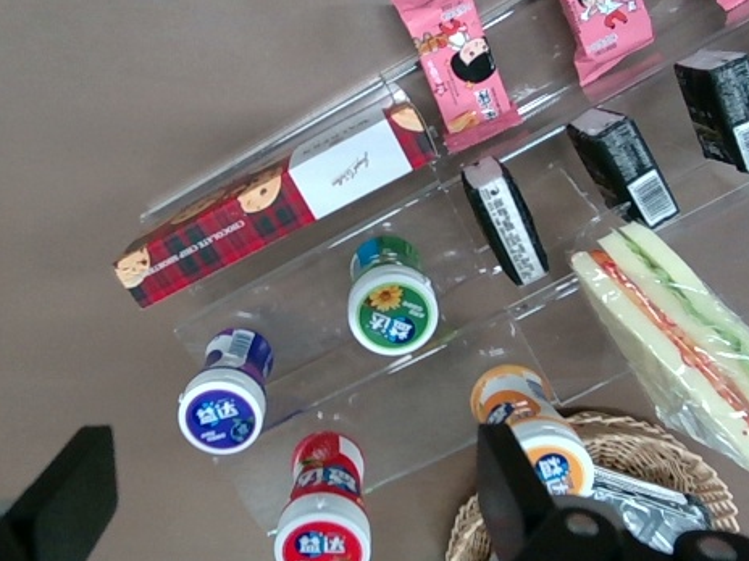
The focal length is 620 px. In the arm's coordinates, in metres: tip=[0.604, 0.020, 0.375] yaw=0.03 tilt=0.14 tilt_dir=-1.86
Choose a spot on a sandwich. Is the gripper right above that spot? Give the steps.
Sandwich: at (698, 345)
Going straight down, the gripper lands at: (345, 192)
Offset right in the picture ≈ 0.195 m
Offset up in the picture ≈ -0.067 m
Picture right, in the arm's axes = (cos(yaw), sin(yaw)) = (cos(0.03), sin(0.03)) = (1.000, 0.030)
Picture up, in the arm's axes = (-sin(yaw), cos(yaw)) = (-0.030, 1.000)
Move = offset right × picture right + offset up × picture up = 0.195 × (1.000, 0.030) + (-0.067) × (-0.030, 1.000) = (0.197, -0.061) m
Target = tip + move = (0.604, 0.020) + (0.197, -0.061) = (0.801, -0.041) m
Length of the move = √(0.197² + (-0.061)²) = 0.206 m
Lined up (within 0.02 m)? 0.206 ≥ 0.02, so no
